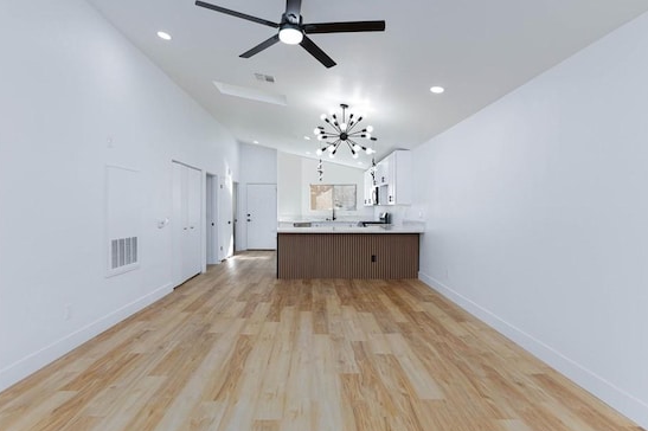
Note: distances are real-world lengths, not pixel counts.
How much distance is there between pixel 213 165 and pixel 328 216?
413 cm

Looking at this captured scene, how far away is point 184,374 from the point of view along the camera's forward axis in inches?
106

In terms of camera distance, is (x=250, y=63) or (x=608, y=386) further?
(x=250, y=63)

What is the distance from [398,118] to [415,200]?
208cm

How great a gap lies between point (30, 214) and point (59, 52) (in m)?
1.37

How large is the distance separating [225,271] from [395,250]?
329cm

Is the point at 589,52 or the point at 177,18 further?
the point at 177,18

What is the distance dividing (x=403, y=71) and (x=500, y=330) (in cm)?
281

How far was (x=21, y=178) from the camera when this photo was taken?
2519 mm

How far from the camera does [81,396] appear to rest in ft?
7.73

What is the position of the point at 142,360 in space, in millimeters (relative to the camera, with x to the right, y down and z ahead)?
(-1489, 1187, 2917)

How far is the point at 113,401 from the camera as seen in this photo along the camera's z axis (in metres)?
2.29

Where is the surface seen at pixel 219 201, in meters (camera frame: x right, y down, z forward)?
(-2.33, -0.31, 7.87)

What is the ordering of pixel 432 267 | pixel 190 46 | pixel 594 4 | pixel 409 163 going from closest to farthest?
1. pixel 594 4
2. pixel 190 46
3. pixel 432 267
4. pixel 409 163

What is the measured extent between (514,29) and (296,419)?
2933mm

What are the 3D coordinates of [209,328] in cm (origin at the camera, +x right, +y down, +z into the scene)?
(-120, 117, 371)

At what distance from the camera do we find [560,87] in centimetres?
284

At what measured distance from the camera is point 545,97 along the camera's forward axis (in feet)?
9.93

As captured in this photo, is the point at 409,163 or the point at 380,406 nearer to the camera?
the point at 380,406

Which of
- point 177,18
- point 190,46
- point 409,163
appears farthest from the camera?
point 409,163

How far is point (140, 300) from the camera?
427 cm

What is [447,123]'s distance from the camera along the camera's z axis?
4.92m

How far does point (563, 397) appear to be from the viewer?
8.04 ft
